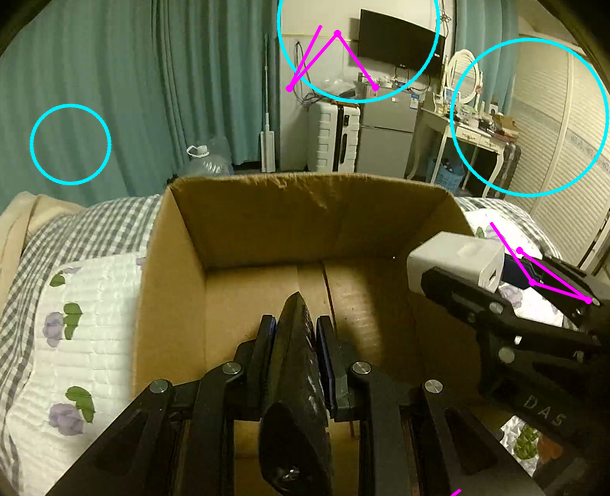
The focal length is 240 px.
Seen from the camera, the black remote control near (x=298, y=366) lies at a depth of 0.074 m.
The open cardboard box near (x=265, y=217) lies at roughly 0.170 m from the camera.
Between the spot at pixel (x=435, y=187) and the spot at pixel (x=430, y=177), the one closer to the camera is the spot at pixel (x=435, y=187).
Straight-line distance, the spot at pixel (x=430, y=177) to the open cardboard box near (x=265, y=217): 1.917 m.
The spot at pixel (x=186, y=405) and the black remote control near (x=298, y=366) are 0.041 m apart.
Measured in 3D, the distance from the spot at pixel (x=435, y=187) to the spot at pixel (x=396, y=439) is 0.184 m.
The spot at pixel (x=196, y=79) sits 1.406 m from the camera.
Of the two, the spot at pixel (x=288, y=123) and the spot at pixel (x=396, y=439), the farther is the spot at pixel (x=288, y=123).
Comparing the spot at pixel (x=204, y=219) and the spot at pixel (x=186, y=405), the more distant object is the spot at pixel (x=204, y=219).
